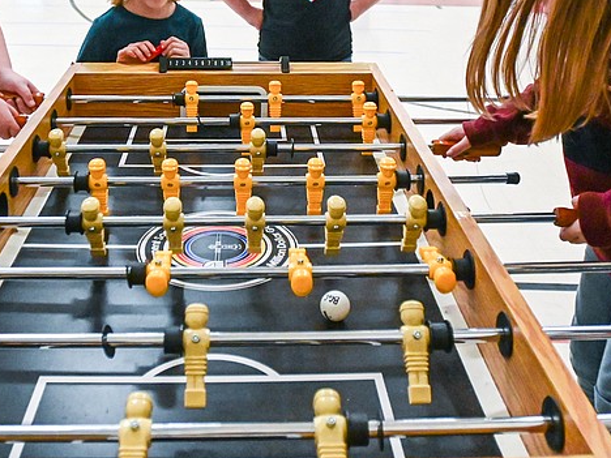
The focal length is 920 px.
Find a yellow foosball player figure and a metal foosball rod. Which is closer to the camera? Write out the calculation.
Yellow foosball player figure: at (195, 355), depth: about 103.0 cm
Metal foosball rod: at (106, 435), depth: about 91.2 cm
Comparison: 91.2 < 103.0
Answer: metal foosball rod
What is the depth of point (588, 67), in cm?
124.6
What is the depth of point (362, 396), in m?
1.062
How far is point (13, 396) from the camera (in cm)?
106.1
